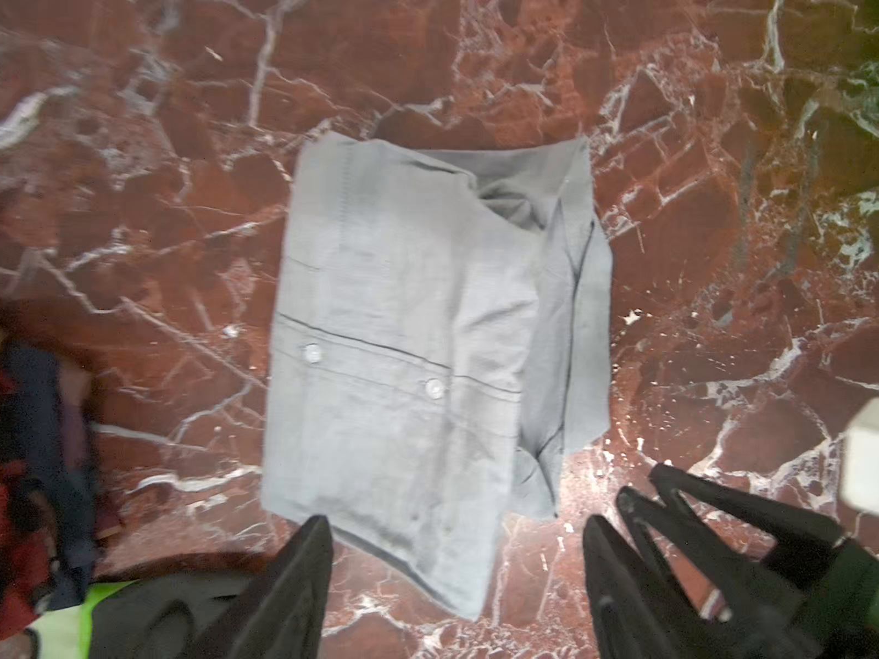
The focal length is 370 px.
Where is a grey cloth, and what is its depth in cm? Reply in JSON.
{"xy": [439, 385], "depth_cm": 23.8}
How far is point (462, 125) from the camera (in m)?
0.293
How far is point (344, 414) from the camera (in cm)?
26.5
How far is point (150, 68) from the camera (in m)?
0.289
